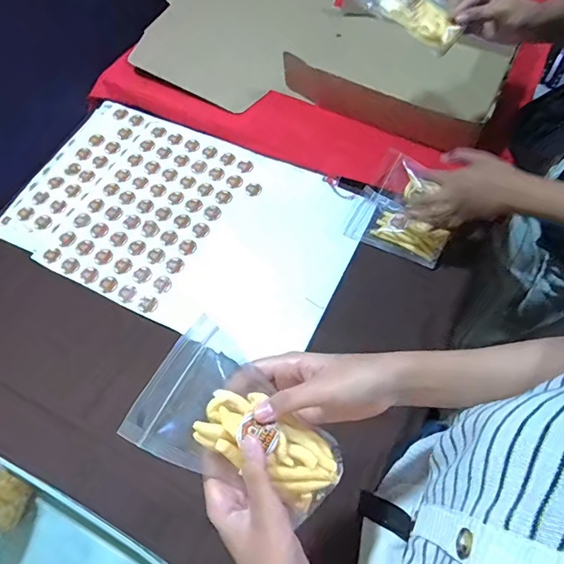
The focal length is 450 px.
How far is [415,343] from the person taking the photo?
2.580 feet

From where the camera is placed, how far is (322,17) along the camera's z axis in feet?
3.13

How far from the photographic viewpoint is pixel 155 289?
2.375 feet

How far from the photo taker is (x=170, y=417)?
1.059 feet

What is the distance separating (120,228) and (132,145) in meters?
0.20

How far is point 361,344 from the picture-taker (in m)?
0.81

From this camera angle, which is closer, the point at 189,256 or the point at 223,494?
the point at 223,494

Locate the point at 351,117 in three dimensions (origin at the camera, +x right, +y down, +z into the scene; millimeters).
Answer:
(131, -309, 833)

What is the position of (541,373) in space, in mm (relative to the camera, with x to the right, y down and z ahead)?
(215, 75, 368)

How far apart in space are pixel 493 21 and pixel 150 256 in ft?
2.12

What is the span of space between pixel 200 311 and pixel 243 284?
0.264 ft

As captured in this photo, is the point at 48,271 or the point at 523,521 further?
the point at 48,271

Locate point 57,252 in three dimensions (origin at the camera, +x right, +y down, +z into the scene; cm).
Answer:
(-37.6, -4.9, 75.8)

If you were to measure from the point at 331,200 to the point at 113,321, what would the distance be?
0.41 meters

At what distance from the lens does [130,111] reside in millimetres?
896

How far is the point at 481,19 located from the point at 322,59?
45.5cm

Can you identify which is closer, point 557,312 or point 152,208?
point 152,208

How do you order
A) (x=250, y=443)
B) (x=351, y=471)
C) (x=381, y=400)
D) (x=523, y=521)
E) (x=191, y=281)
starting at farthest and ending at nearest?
(x=191, y=281) > (x=351, y=471) > (x=381, y=400) > (x=250, y=443) > (x=523, y=521)

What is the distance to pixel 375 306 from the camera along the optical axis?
2.585ft

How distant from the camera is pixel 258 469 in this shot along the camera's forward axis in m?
0.31

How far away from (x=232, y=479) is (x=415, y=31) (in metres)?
0.62

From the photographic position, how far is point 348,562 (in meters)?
0.55

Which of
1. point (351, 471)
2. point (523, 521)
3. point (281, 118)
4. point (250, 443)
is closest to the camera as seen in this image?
point (523, 521)
